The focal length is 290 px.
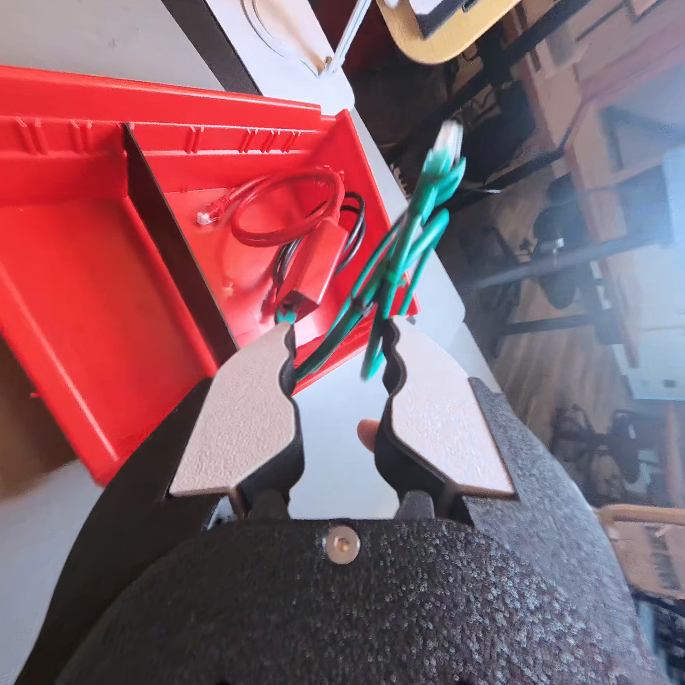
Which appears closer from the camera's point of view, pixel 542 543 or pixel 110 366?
pixel 542 543

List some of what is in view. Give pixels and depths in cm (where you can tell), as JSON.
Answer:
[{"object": "red bin", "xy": [92, 296], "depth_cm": 22.4}, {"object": "red switch", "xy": [315, 263], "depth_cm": 17.0}, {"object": "black cable", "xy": [359, 224]}, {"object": "green ethernet cord", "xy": [407, 240]}, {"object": "red cord", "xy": [285, 207]}, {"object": "black divider", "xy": [167, 229], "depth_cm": 21.0}]

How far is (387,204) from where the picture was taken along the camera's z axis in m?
0.456

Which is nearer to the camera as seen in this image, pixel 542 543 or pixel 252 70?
pixel 542 543

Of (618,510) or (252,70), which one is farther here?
(618,510)

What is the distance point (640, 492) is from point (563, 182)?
3329 mm

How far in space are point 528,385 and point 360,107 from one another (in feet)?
7.863

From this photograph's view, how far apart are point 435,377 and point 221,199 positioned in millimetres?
287

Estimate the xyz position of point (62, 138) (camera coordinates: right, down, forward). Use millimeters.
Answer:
(-173, -126, 178)

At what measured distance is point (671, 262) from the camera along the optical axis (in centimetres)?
274.8

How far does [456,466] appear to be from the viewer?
66 mm

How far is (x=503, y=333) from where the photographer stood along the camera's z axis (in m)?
2.284

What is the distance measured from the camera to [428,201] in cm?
10.3

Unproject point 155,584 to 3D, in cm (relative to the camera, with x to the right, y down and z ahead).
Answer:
(-2.9, 3.8, 4.5)

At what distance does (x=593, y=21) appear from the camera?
157.5cm

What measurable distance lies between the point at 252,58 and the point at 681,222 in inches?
20.79

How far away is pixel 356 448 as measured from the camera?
370 mm

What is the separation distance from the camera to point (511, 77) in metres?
1.082
